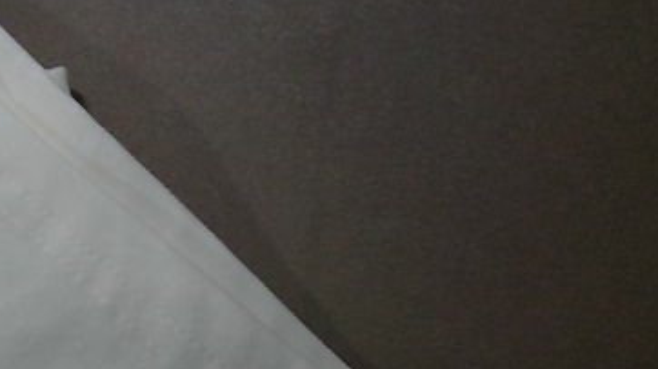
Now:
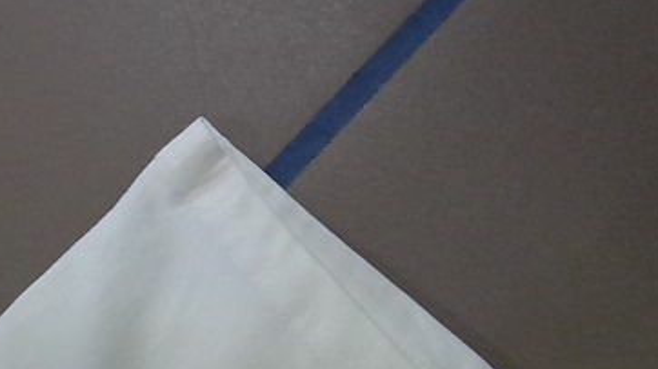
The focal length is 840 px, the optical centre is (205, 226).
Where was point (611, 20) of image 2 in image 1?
out of view
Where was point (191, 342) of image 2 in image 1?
out of view
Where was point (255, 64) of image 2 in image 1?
out of view
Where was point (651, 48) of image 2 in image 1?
out of view
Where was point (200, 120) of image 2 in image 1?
out of view
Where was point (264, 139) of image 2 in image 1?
out of view
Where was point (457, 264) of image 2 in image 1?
out of view
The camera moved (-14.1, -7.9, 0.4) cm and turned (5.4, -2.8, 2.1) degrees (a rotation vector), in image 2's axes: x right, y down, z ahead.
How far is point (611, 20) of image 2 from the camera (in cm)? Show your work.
In image 1: out of view, so can't triangulate
Estimated depth ~ 25.0 cm
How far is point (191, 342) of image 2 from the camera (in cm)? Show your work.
In image 1: out of view, so can't triangulate
Estimated depth ~ 25.7 cm
